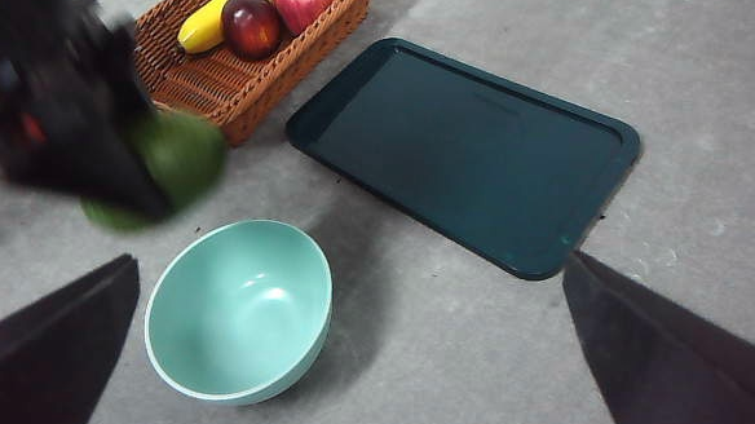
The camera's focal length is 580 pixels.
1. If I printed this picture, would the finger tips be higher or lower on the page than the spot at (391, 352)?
Higher.
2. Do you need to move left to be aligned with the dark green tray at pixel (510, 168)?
No.
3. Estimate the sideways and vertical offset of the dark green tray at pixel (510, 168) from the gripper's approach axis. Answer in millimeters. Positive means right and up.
(125, -122)
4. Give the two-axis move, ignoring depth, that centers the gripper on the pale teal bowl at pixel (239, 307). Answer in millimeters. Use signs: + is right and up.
(-79, -191)
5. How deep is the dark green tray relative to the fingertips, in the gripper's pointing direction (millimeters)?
315
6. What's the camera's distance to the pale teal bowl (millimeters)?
409
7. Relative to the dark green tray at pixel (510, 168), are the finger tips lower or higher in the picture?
Lower.
